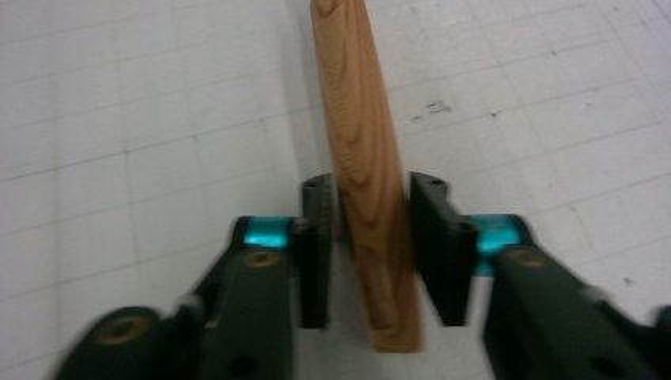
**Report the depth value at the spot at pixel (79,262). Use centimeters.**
10.4 centimetres

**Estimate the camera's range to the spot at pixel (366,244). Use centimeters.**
8.0 centimetres

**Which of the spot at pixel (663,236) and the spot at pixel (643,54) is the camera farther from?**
the spot at pixel (643,54)

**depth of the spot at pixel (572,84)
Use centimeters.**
13.1 centimetres

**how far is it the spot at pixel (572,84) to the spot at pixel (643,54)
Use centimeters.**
3.5 centimetres

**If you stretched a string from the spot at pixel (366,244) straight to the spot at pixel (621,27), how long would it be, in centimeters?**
14.9 centimetres

